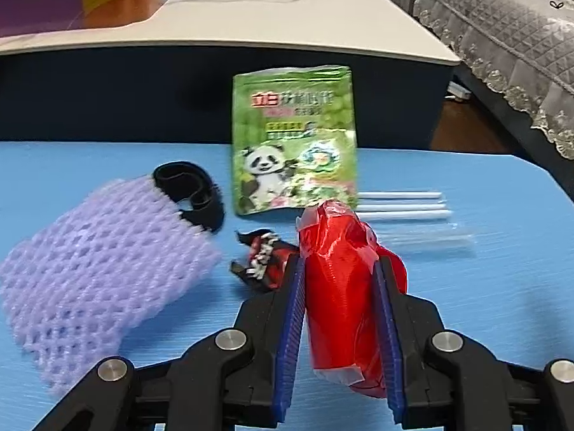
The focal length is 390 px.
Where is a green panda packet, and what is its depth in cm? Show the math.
Position in the image: (293, 142)
Edge pixels: (231, 143), (356, 137)
Apparent size = sqrt((356 - 231)^2 + (143 - 137)^2) = 125 px
True size: about 10.1 cm
Depth = focal length * true size / apparent size = 390 * 10.1 / 125 = 31.5 cm
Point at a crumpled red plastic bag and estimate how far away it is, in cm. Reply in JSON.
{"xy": [341, 301], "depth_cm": 10.8}
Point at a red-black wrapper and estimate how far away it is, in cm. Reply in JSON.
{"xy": [262, 260], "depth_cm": 22.9}
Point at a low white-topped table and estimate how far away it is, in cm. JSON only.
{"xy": [278, 14], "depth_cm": 37.6}
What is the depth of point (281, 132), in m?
0.314
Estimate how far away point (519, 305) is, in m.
0.252
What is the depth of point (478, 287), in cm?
26.3
